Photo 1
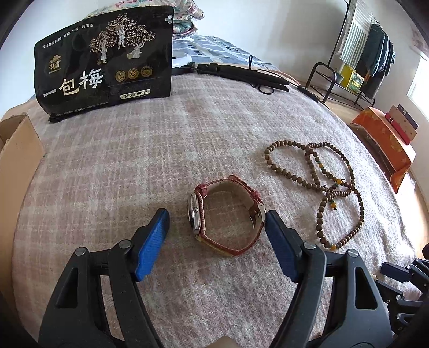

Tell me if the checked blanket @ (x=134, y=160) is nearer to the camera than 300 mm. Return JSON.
{"estimate": true}
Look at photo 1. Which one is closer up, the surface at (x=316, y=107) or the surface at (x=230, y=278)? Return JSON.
{"estimate": "surface at (x=230, y=278)"}
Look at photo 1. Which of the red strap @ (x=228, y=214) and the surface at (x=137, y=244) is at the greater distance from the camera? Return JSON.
{"estimate": "red strap @ (x=228, y=214)"}
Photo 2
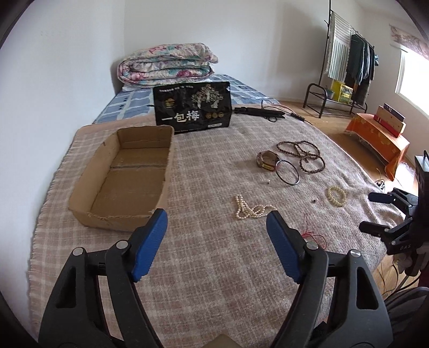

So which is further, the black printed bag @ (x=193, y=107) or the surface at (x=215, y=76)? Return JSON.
{"estimate": "surface at (x=215, y=76)"}
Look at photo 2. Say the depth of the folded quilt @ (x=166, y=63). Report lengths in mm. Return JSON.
{"estimate_mm": 963}
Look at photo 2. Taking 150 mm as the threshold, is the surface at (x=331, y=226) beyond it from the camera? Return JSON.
{"estimate": true}
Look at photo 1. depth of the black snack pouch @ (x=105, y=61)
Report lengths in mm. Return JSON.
{"estimate_mm": 156}
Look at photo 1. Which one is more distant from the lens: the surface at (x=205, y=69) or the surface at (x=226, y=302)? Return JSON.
{"estimate": "surface at (x=205, y=69)"}
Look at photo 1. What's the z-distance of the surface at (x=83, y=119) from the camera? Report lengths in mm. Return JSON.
{"estimate_mm": 176}
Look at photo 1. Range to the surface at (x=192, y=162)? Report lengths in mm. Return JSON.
{"estimate_mm": 155}
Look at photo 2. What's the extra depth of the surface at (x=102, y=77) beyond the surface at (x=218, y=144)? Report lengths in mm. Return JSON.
{"estimate_mm": 250}
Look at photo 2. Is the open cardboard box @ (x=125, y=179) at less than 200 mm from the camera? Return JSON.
{"estimate": false}
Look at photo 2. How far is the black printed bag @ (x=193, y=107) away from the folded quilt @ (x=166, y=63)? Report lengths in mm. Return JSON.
{"estimate_mm": 804}
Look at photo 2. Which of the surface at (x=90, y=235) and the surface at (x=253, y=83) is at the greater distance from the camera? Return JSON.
{"estimate": "surface at (x=253, y=83)"}
